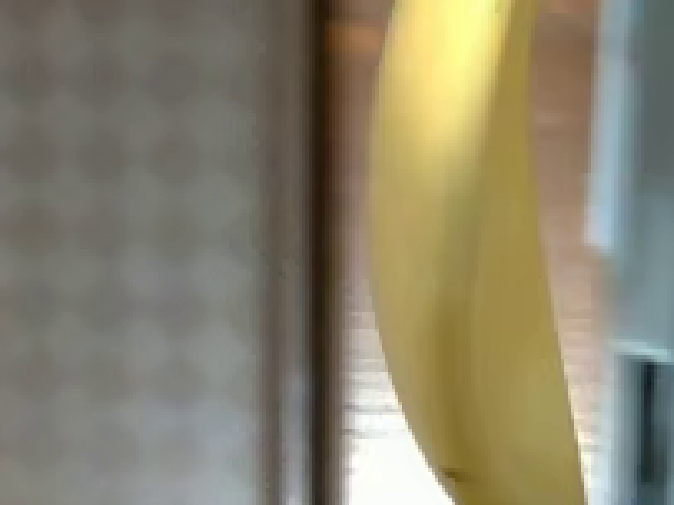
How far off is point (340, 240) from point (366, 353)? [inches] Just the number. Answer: 1.1
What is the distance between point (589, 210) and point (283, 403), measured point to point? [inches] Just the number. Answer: 3.3
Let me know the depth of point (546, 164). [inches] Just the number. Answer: 9.3
